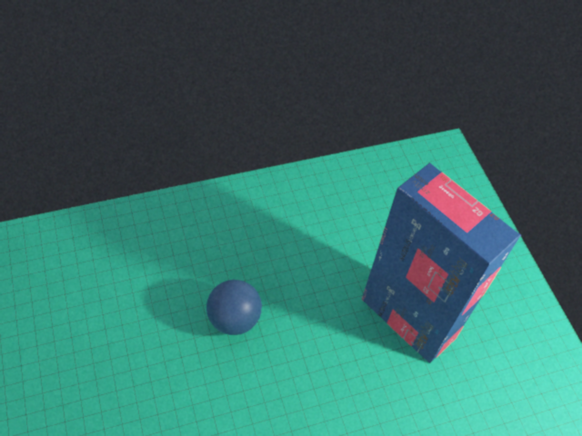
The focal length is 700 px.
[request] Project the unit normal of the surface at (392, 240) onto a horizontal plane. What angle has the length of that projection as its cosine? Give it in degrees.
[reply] 0
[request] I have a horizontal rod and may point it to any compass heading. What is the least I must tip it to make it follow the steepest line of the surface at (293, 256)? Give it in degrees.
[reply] 0
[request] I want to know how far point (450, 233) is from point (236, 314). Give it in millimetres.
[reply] 233
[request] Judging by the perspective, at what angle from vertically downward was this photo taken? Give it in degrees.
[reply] 34
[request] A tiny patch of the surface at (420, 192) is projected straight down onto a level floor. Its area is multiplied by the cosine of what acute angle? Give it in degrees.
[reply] 0
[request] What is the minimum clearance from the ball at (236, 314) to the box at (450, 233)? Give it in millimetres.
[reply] 111
